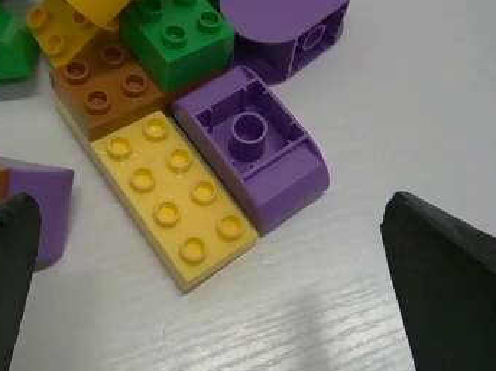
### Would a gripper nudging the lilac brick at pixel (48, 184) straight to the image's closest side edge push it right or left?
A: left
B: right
A

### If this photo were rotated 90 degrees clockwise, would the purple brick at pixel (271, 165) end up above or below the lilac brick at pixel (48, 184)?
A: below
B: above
A

